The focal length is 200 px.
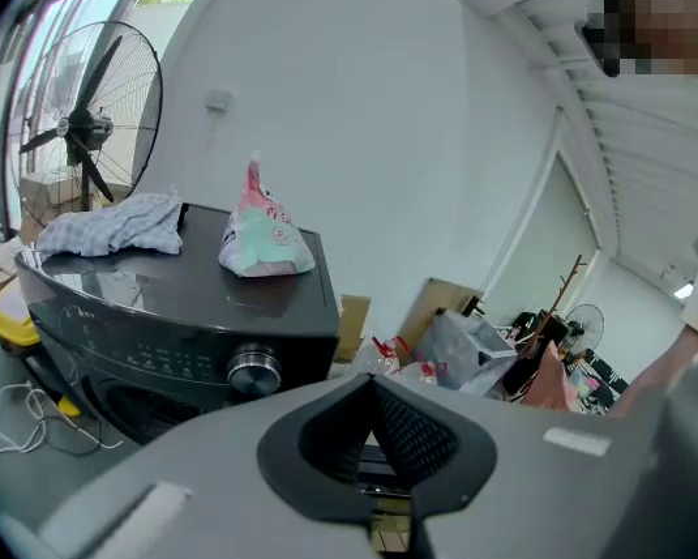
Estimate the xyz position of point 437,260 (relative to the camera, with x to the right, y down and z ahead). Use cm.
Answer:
(53.9, -11.8, 112.2)

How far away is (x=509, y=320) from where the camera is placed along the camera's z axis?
2092 mm

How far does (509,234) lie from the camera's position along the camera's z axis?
1.169 metres

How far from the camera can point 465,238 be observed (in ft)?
3.582

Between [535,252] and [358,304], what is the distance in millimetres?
2060

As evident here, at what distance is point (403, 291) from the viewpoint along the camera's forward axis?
1178mm

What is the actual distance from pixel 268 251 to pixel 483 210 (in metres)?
1.276

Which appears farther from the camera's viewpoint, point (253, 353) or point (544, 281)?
point (544, 281)

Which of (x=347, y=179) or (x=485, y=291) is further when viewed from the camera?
(x=485, y=291)

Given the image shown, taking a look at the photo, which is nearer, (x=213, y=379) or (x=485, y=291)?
(x=213, y=379)

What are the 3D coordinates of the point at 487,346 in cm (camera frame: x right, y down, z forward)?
(103.1, 51.0, 122.5)

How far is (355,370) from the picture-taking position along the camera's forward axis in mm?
901

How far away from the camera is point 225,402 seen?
236 mm

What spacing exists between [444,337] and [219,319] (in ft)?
4.287

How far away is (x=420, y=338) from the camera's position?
4.591 feet

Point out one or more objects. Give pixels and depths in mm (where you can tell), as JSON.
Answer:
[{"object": "washing machine", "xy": [170, 329]}, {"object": "detergent pouch", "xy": [265, 233], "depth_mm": 268}, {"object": "cloth", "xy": [111, 226]}]

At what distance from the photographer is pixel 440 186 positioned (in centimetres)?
90.1

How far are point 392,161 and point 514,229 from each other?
3.585ft
